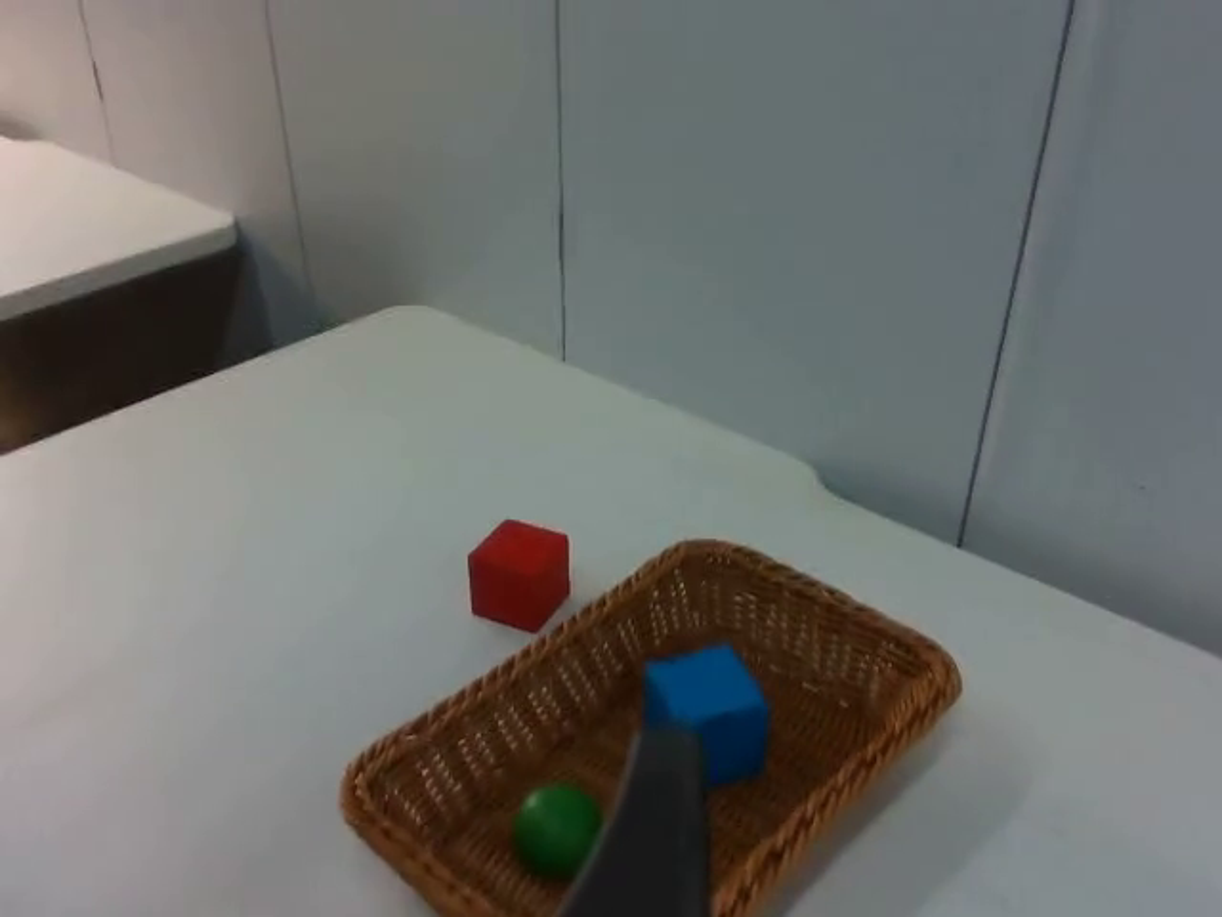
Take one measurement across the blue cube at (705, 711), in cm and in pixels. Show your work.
Real span: about 7.1 cm
Opposite edges: (690, 653), (724, 784)
Apparent span = sqrt((724 - 690)^2 + (784 - 653)^2) = 135 px
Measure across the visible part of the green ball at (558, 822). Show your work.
Real span: about 4.5 cm
Opposite edges: (530, 872), (579, 787)
Apparent span = sqrt((579 - 530)^2 + (872 - 787)^2) = 98 px
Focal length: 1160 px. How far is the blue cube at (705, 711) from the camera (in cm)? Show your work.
Distance = focal length * real span / apparent span = 1160 * 7.1 / 135 = 61.0 cm
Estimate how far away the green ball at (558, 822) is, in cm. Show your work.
Distance = focal length * real span / apparent span = 1160 * 4.5 / 98 = 53.3 cm
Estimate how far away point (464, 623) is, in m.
0.751
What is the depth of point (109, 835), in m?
0.603
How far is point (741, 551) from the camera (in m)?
0.708
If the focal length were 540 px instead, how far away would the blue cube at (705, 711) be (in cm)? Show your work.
Distance = focal length * real span / apparent span = 540 * 7.1 / 135 = 28.4 cm
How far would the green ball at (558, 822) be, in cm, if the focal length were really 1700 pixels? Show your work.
Distance = focal length * real span / apparent span = 1700 * 4.5 / 98 = 78.1 cm
